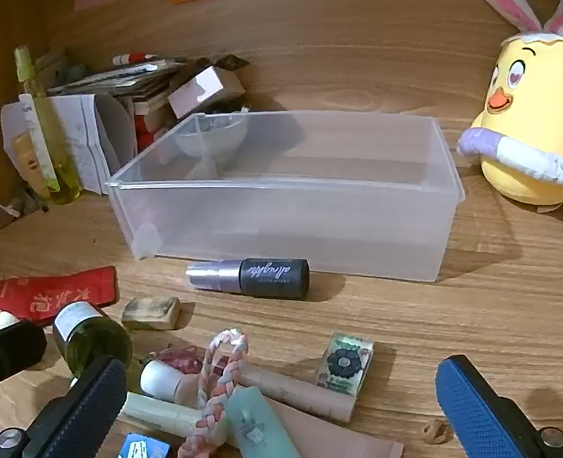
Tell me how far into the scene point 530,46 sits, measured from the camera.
0.256 meters

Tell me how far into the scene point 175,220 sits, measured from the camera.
0.276 meters

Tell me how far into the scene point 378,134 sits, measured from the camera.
0.352 meters

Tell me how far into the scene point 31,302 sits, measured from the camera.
0.252 meters

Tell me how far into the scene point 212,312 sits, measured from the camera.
0.251 meters

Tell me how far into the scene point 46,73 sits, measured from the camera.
0.429 meters

